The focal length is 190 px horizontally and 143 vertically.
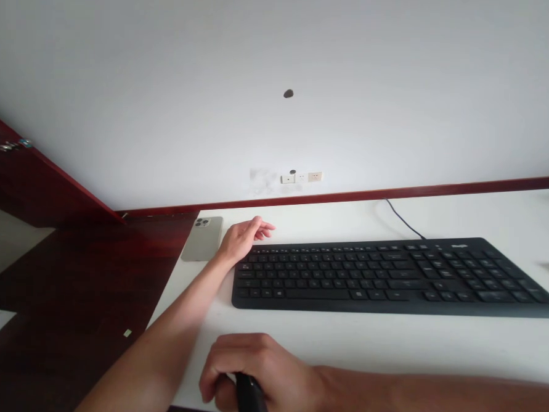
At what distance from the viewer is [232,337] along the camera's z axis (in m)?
0.21

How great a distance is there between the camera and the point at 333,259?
0.35m

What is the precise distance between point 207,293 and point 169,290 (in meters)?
0.10

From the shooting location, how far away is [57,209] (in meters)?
1.34

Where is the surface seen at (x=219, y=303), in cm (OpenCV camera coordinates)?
(-9.3, 21.7, 30.4)

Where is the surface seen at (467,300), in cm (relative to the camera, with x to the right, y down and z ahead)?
(25.4, 16.9, 29.7)

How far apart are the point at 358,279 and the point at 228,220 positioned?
1.042 ft

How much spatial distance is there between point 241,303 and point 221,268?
7.9cm

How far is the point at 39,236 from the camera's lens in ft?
5.17

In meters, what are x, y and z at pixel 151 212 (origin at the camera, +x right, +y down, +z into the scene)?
(-1.177, 0.083, 1.657)

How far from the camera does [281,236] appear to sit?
406 mm

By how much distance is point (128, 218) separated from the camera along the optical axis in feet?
5.40

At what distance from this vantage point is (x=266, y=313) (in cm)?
28.9

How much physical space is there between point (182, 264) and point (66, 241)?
1.81 m

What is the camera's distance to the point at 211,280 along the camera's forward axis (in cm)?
29.8

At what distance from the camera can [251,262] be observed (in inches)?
14.02

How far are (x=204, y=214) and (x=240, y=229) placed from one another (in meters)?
0.20

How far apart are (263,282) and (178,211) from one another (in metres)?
1.52
